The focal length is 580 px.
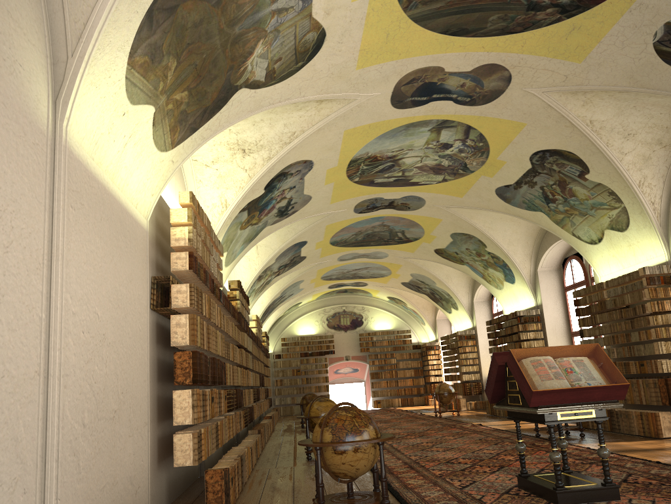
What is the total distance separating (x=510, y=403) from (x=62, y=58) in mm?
6921

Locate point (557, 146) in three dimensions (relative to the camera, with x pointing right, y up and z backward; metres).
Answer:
(5.30, 2.80, -13.85)

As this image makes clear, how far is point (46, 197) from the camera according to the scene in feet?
16.7

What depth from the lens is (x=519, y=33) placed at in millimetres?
10188

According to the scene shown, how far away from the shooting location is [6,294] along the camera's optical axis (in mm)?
4291

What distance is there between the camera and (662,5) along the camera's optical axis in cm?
904

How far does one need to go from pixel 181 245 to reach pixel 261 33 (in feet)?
10.8

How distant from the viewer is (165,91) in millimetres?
7199

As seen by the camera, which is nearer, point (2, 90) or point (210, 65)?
point (2, 90)

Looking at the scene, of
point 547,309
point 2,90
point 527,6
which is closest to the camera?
point 2,90

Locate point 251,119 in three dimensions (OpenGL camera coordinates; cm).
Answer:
(-164, 282, -1134)

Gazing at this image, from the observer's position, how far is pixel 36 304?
189 inches

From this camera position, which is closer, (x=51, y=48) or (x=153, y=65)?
(x=51, y=48)

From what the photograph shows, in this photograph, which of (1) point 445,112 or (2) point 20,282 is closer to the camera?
(2) point 20,282

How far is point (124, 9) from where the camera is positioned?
5.56 m

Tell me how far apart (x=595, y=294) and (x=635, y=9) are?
8.33 metres

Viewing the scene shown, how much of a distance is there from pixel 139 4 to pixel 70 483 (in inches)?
178

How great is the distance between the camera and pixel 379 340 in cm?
3781

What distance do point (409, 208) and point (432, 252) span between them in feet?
18.3

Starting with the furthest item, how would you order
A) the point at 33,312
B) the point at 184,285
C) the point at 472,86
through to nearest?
1. the point at 472,86
2. the point at 184,285
3. the point at 33,312

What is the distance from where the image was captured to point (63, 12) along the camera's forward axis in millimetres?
5350

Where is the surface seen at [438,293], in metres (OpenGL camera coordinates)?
(5.48, -1.59, -30.85)

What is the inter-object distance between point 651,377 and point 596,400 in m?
8.15
